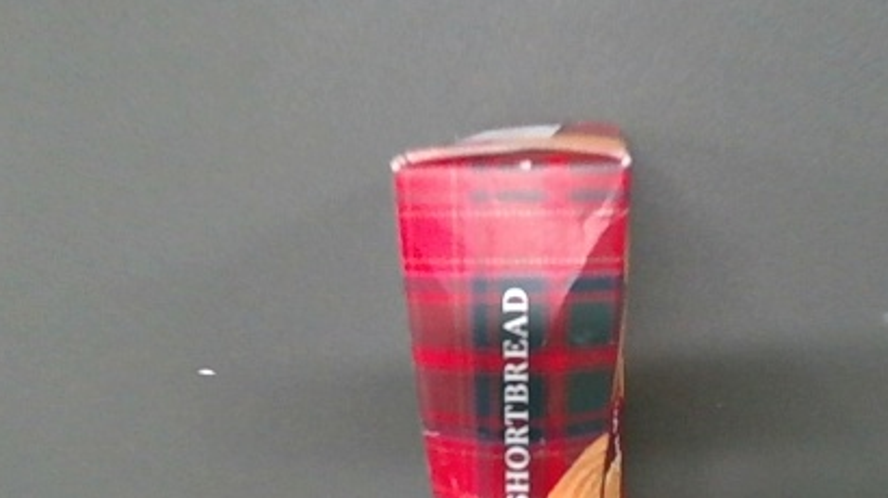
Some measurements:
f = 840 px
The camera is 248 mm above the tabletop.
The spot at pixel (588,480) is 99 mm above the tabletop.
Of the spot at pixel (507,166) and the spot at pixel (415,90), the spot at pixel (507,166) is higher.
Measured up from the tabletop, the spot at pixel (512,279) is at 102 mm.
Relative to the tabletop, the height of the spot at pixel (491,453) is 102 mm.
